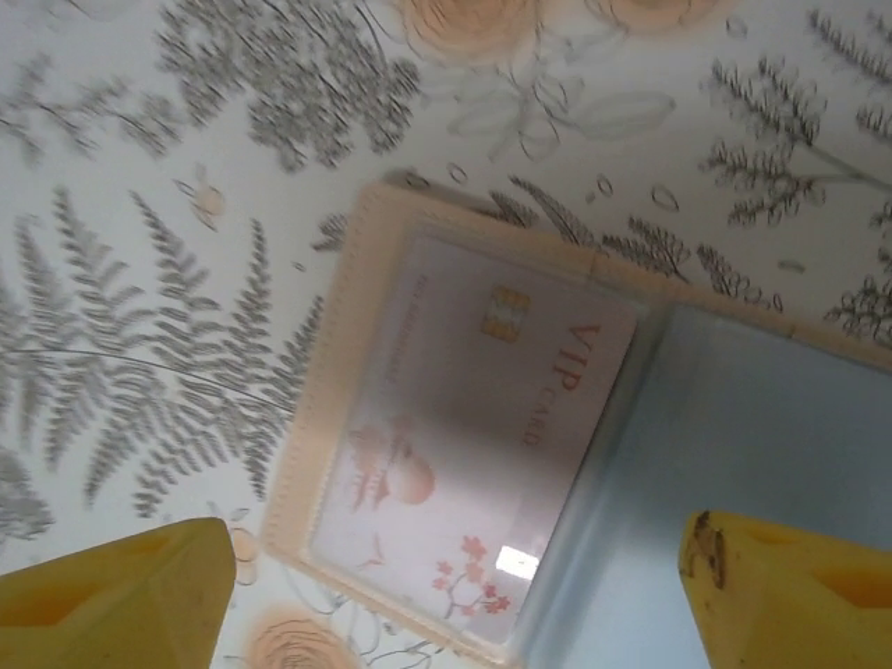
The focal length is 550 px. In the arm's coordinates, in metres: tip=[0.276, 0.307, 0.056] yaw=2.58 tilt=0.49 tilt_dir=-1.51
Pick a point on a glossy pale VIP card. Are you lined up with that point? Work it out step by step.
Glossy pale VIP card: pixel (460, 467)
Where the gripper would land: (498, 482)
Offset right in the picture: about -0.009 m
Offset up in the picture: about 0.004 m
Picture right, in the arm's axes = (cos(yaw), sin(yaw)) = (cos(2.58), sin(2.58)) = (-0.846, 0.533)
Picture up, in the arm's axes = (-sin(yaw), cos(yaw)) = (-0.533, -0.846)
Move = offset right * picture right + offset up * picture up = -0.009 * (-0.846, 0.533) + 0.004 * (-0.533, -0.846) = (0.005, -0.008) m
New position = tip + move = (0.276, 0.307) + (0.005, -0.008) = (0.281, 0.299) m
Length of the move = sqrt(0.005^2 + (-0.008)^2) = 0.009 m
Lined up (within 0.02 m)? 0.009 < 0.02, so yes
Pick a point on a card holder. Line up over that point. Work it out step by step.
Card holder: pixel (739, 446)
Where the gripper would land: (498, 482)
Offset right in the picture: about 0.050 m
Offset up in the picture: about 0.011 m
Picture right, in the arm's axes = (cos(yaw), sin(yaw)) = (cos(2.58), sin(2.58)) = (-0.846, 0.533)
Picture up, in the arm's axes = (-sin(yaw), cos(yaw)) = (-0.533, -0.846)
Move = offset right * picture right + offset up * picture up = 0.050 * (-0.846, 0.533) + 0.011 * (-0.533, -0.846) = (-0.048, 0.017) m
New position = tip + move = (0.276, 0.307) + (-0.048, 0.017) = (0.228, 0.324) m
Length of the move = sqrt((-0.048)^2 + 0.017^2) = 0.051 m
Lined up already (within 0.02 m)? 0.051 >= 0.02, so no
